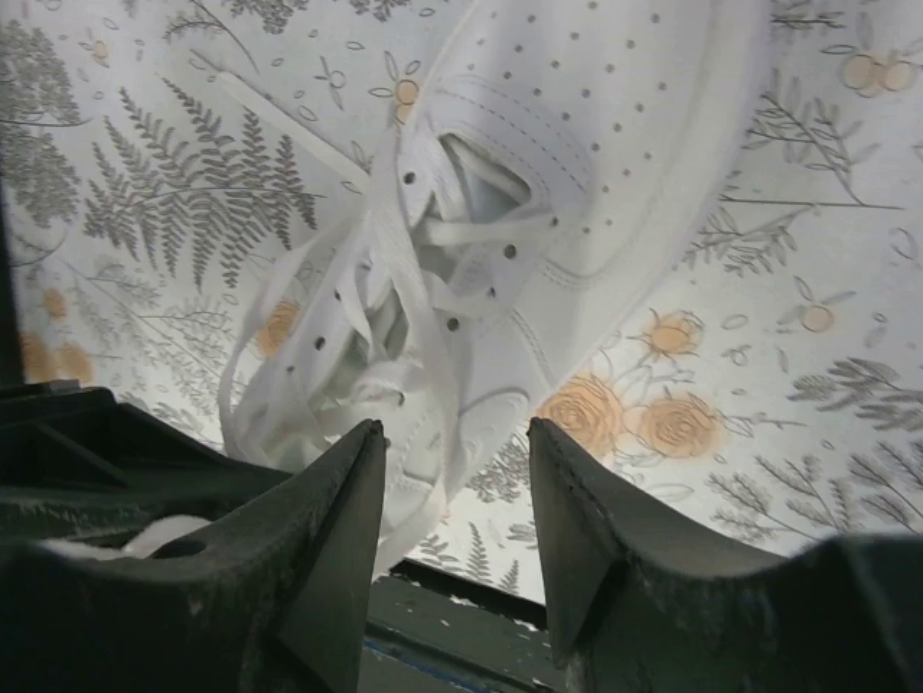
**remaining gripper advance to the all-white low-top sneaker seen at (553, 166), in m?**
Around 0.061 m to go.

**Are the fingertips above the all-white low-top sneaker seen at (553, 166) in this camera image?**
No.

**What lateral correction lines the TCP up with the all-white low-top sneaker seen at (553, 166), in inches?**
It's 1.0 in to the right.

